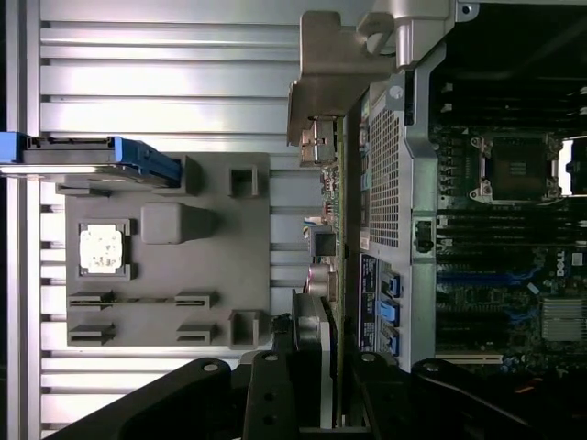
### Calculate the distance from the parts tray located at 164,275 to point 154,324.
The distance is about 5.4 cm.

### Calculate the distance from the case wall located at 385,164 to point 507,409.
The distance is about 22.6 cm.

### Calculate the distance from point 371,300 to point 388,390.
The distance is about 29.8 cm.

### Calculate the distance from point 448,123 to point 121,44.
The distance is about 36.1 cm.

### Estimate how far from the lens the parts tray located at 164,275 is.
The camera is 38.7 cm from the parts tray located at 164,275.

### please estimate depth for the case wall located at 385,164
28.7 cm.

